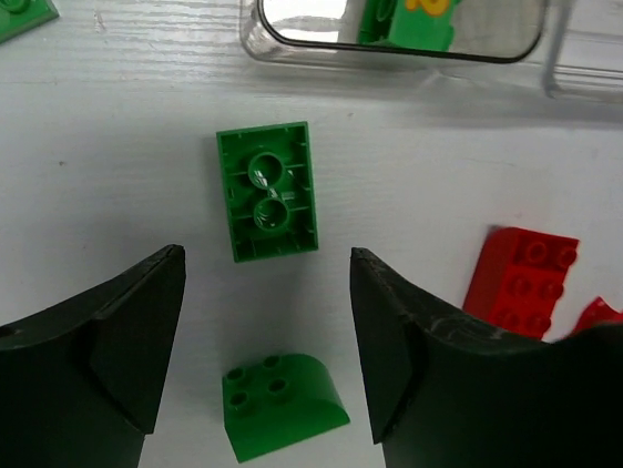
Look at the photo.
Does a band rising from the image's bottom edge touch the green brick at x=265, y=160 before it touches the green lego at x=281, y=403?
no
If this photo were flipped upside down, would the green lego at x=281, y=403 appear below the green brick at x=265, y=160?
no
